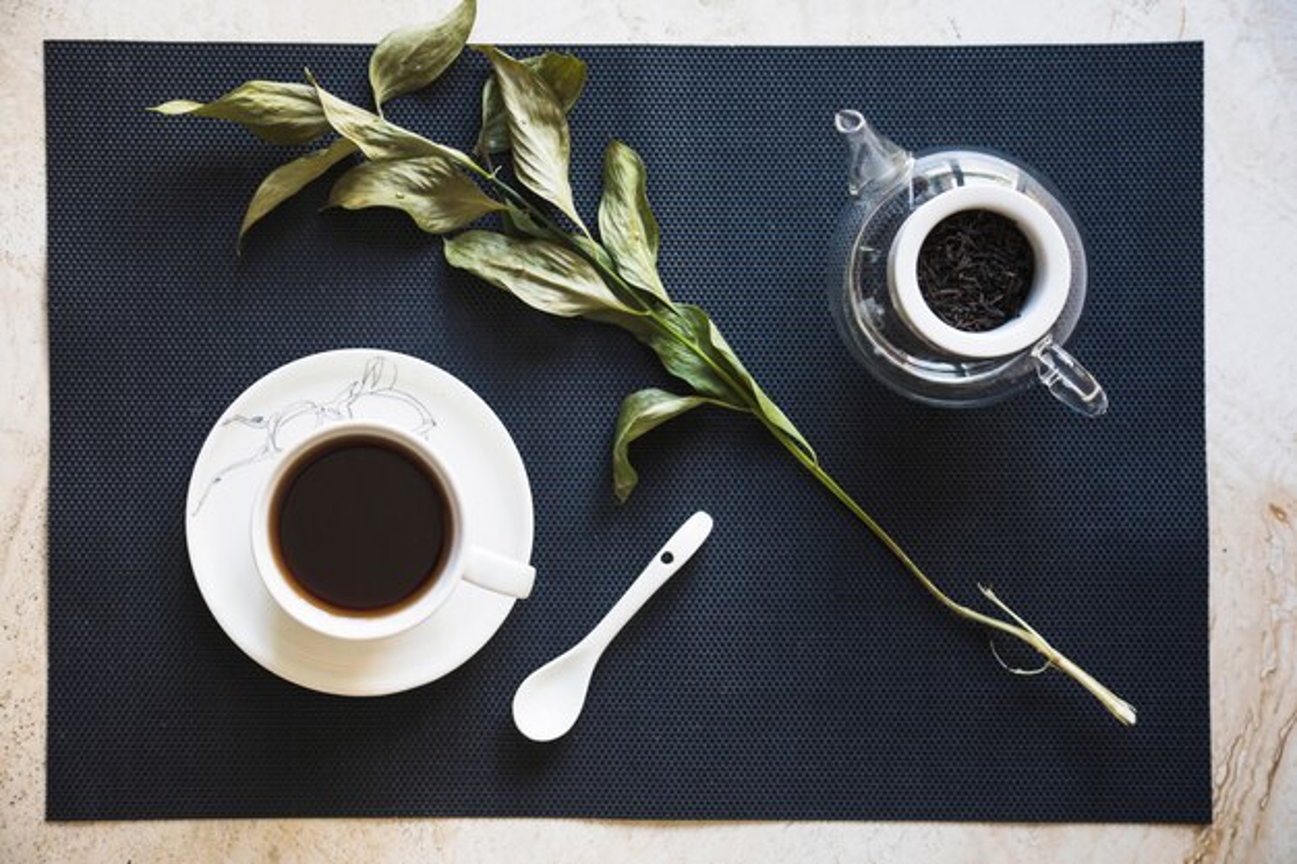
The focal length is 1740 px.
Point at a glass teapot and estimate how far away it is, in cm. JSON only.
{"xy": [898, 295], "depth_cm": 63.7}
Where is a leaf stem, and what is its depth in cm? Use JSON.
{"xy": [827, 481], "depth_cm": 69.1}
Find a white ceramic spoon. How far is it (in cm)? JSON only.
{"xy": [579, 664], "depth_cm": 69.3}
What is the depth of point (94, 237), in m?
0.700
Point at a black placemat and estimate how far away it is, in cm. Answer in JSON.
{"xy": [775, 564], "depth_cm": 70.3}
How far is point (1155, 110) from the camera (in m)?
0.706
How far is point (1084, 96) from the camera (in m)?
0.705
